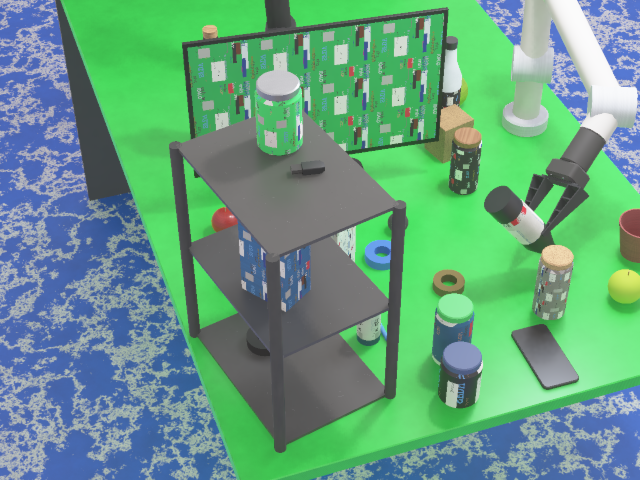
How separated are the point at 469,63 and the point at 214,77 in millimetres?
838

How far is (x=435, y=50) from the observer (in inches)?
96.43

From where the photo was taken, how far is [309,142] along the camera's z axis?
202.1cm

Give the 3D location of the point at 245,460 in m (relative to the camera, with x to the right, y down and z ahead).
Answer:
(-0.127, 0.374, 2.096)

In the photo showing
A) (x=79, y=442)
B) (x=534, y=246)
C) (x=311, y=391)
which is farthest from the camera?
(x=79, y=442)

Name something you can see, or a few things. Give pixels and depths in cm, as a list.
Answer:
- bottle (517,219): 229.6 cm
- jar (460,375): 212.0 cm

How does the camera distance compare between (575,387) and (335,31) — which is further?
(335,31)

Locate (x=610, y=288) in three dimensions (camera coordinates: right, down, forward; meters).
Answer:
(0.553, 0.092, 2.350)

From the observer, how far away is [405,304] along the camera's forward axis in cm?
237.1

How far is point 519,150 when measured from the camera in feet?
8.941

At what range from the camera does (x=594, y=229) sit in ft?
8.299

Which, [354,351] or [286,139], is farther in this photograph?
[354,351]

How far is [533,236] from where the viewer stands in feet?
7.644

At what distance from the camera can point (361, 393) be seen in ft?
7.208

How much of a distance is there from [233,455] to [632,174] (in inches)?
84.11

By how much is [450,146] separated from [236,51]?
571 millimetres

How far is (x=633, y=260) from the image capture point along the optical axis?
2452 mm

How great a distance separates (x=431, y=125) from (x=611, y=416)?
3.307 feet
